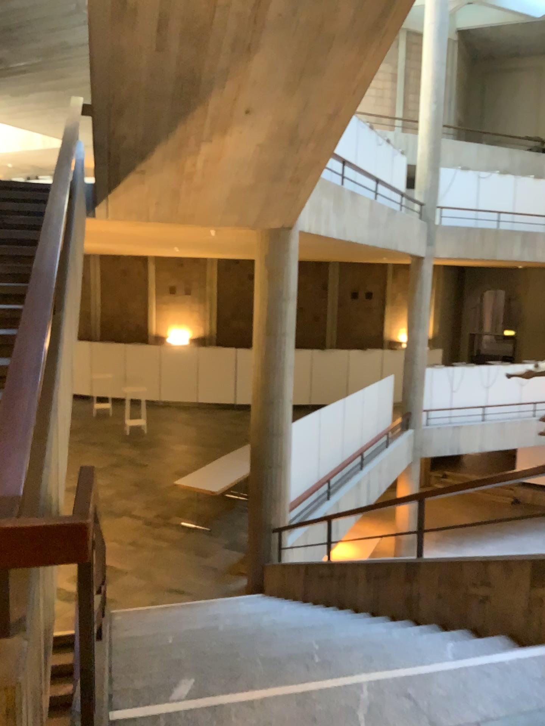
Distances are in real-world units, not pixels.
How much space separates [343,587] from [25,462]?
3507 millimetres

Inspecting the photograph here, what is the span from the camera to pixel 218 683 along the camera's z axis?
2480 millimetres

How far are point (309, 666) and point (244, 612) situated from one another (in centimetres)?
199

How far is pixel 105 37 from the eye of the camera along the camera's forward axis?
14.7 feet

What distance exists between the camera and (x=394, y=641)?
121 inches

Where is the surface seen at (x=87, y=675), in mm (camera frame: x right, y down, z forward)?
(-558, 974, 1845)

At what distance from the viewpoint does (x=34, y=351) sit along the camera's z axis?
92.0 inches

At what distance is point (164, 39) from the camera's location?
4.55m

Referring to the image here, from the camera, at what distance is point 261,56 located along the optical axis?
4.75m

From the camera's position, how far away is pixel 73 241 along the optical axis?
12.7 feet

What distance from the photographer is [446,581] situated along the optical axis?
3.61 m

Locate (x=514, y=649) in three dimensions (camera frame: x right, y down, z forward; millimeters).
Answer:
(1090, 1325, 2727)

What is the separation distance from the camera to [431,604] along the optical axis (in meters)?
3.69

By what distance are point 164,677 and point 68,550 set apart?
55.5 inches

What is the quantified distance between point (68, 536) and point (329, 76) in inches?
170

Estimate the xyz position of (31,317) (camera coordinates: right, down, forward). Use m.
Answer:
(-0.99, -0.15, 2.50)
